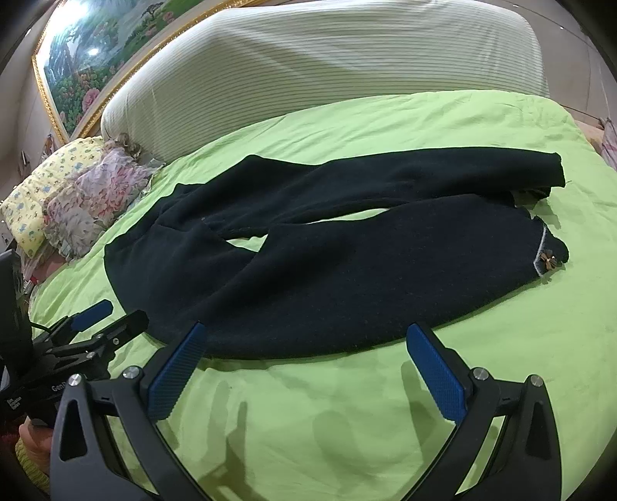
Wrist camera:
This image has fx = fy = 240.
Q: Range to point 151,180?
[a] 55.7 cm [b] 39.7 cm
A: a
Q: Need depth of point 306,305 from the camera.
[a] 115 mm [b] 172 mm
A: b
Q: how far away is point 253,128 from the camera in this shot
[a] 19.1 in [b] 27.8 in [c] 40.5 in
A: a
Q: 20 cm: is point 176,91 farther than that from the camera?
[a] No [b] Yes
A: b
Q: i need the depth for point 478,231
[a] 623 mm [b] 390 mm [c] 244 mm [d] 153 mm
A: d
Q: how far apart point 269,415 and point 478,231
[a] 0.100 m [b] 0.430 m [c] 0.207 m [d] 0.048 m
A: c
